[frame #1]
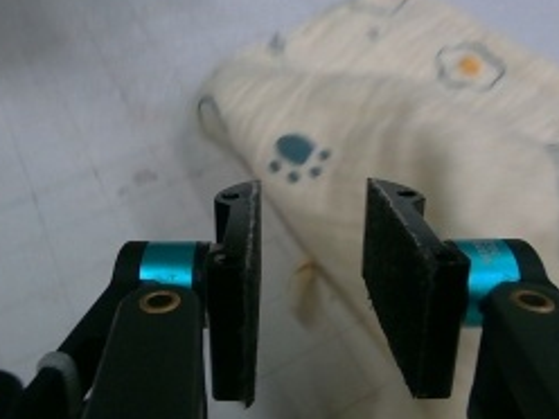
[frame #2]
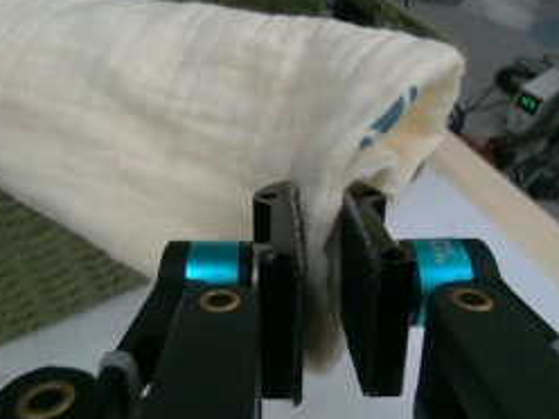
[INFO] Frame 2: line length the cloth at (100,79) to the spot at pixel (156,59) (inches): 0.7
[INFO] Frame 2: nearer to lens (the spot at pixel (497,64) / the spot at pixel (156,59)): spot at pixel (156,59)
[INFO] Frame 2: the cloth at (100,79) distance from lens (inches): 5.1
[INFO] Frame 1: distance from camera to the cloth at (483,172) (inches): 7.3
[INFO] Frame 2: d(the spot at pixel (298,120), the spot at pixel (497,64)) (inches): 80.9
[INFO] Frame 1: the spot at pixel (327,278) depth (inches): 6.3
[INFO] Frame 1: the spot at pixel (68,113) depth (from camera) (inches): 7.7
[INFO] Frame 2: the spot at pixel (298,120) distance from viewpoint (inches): 4.4
